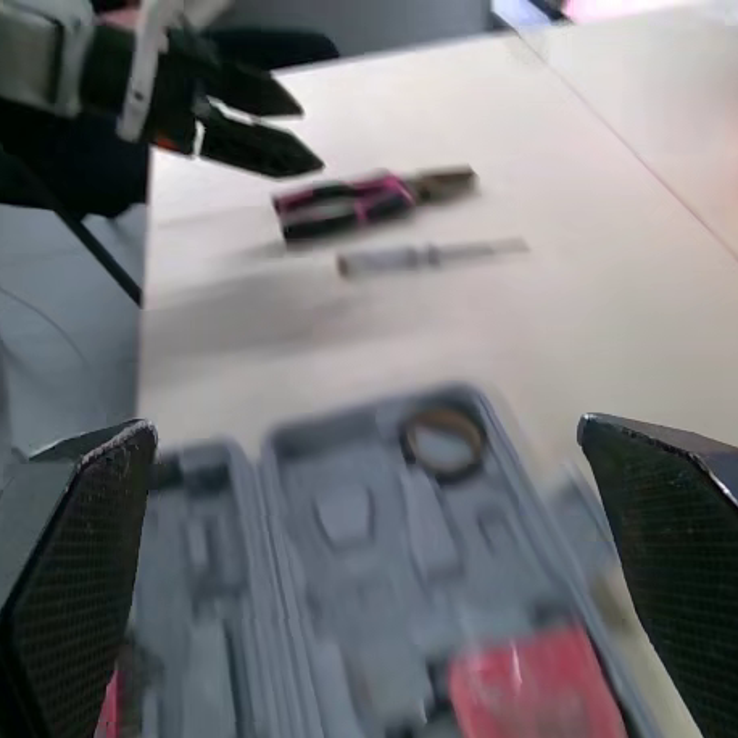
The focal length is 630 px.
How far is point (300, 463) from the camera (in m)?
0.33
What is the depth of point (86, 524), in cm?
7.3
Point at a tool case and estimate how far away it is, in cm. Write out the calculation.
Pixel: (315, 579)
Edges: (397, 398), (397, 737)
Span in the image = 737 − 398 = 339 px
True span ≈ 15.9 cm
Distance = focal length × true span / span in the image = 630 × 15.9 / 339 = 29.5 cm
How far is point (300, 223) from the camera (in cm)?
46.7
